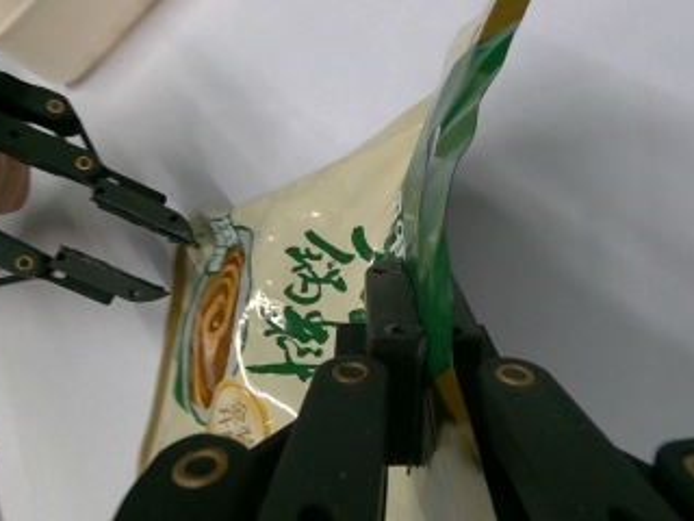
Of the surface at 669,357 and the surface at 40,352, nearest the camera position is the surface at 669,357.
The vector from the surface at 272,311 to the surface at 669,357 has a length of 4.9 in.
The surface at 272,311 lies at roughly 7.0 in from the camera.
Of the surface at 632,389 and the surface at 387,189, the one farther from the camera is the surface at 387,189.
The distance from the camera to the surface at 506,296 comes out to 5.7 in.
